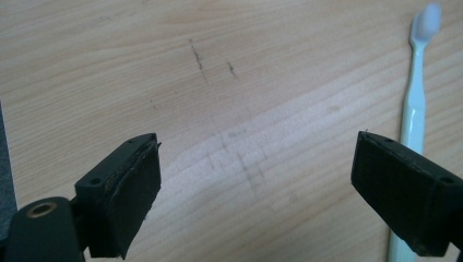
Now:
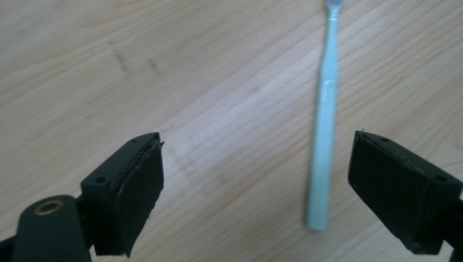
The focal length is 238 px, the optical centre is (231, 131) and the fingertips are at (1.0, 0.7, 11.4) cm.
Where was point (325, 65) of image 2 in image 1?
[411, 96]
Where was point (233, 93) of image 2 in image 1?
[311, 108]
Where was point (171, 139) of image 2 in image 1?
[242, 144]
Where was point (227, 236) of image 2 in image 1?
out of view
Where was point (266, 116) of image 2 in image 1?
[346, 137]
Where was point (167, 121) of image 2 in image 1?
[239, 125]
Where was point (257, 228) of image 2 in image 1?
[328, 261]
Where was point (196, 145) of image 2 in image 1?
[267, 155]
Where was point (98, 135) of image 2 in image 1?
[161, 128]
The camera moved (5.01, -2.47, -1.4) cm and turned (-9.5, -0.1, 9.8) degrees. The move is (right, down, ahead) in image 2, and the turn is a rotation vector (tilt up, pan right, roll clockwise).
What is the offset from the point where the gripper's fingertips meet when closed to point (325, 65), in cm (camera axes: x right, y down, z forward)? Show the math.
Same point in image 1: (411, 96)
Lens distortion: small
Corrected for the turn = (411, 96) rotated by (9.5, 0.1, -9.8) degrees = (408, 22)
Disparity in x = 408 − 325 = 83 px
Pixels from centre = 408 − 231 = 177 px
Depth = (focal length × move right − pixels from centre × move ahead) ÷ disparity = (238 × 5.01 − 177 × (-1.4)) ÷ 83 = (1192.38 − (-247.8)) ÷ 83 = 1440.18 ÷ 83 = 17.4 cm
Right of the camera = (x − centre x) × depth ÷ focal length = (325 − 231) × 17.4 ÷ 238 = 6.9 cm
Down from the camera = (y − centre y) × depth ÷ focal length = (65 − 131) × 17.4 ÷ 238 = -4.8 cm
Offset = (right, down, depth) − fingertips = (6.9, -4.8, 17.4) − (1.0, 0.7, 11.4) = (5.9, -5.5, 6.0) cm
Would the fingertips close on that exact spot? no
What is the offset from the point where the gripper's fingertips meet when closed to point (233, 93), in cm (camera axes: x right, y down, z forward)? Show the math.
Same point in image 1: (311, 108)
Lens distortion: small
Corrected for the turn = (311, 108) rotated by (9.5, 0.1, -9.8) degrees = (306, 53)
Disparity in x = 306 − 233 = 73 px
Pixels from centre = 306 − 231 = 75 px
Depth = (focal length × move right − pixels from centre × move ahead) ÷ disparity = (238 × 5.01 − 75 × (-1.4)) ÷ 73 = (1192.38 − (-105)) ÷ 73 = 1297.38 ÷ 73 = 17.8 cm
Right of the camera = (x − centre x) × depth ÷ focal length = (233 − 231) × 17.8 ÷ 238 = 0.1 cm
Down from the camera = (y − centre y) × depth ÷ focal length = (93 − 131) × 17.8 ÷ 238 = -2.8 cm
Offset = (right, down, depth) − fingertips = (0.1, -2.8, 17.8) − (1.0, 0.7, 11.4) = (-0.9, -3.5, 6.4) cm
Would the fingertips close on that exact spot? no
